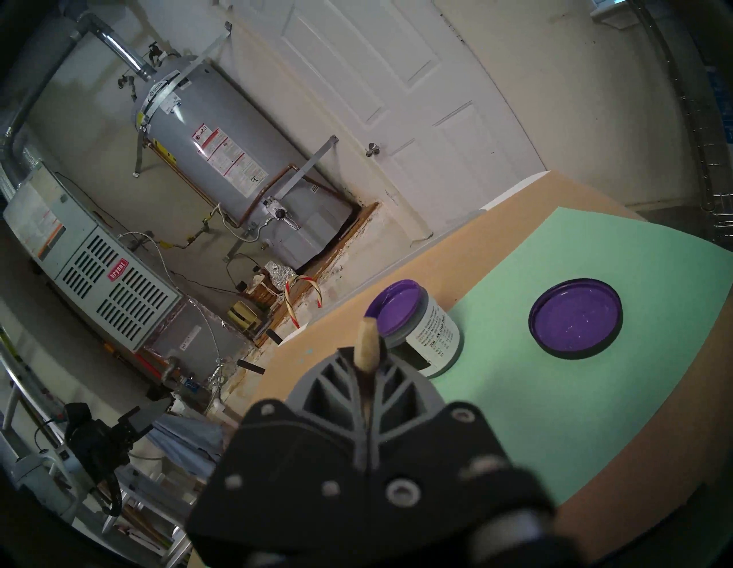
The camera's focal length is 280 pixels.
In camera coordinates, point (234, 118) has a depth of 1.50m.
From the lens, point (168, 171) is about 1.81m away.
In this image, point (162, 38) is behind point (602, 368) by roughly 1.45m.
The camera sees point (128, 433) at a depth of 0.31m.
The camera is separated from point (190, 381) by 1.38m.
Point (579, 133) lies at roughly 0.78m from the camera.
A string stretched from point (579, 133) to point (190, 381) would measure 2.01m.
